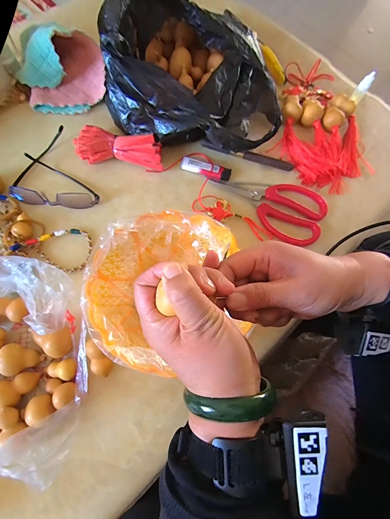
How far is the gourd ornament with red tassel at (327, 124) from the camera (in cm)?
44.7
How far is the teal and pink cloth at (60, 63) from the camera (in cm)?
41.8
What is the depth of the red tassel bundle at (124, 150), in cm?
41.3
